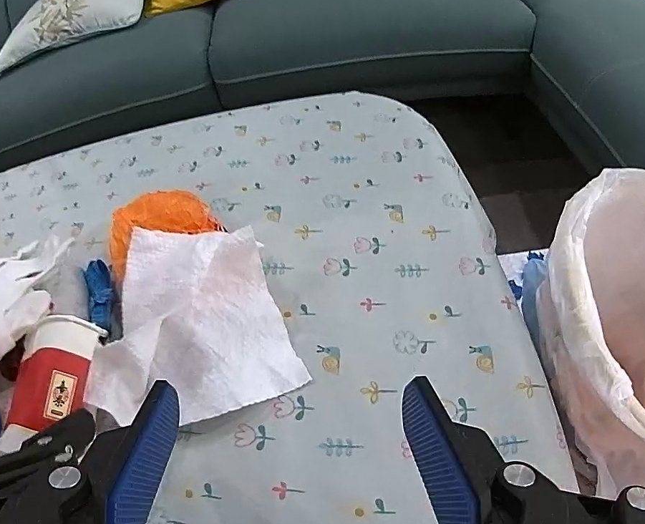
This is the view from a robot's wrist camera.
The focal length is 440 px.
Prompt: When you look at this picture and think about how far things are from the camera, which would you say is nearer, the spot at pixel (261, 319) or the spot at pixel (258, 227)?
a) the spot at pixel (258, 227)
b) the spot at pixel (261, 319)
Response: b)

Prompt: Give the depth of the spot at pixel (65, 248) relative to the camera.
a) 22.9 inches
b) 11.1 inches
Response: b)

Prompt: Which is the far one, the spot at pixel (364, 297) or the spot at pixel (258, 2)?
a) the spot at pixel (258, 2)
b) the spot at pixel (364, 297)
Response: a)

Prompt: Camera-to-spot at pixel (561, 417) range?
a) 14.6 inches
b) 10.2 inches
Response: b)

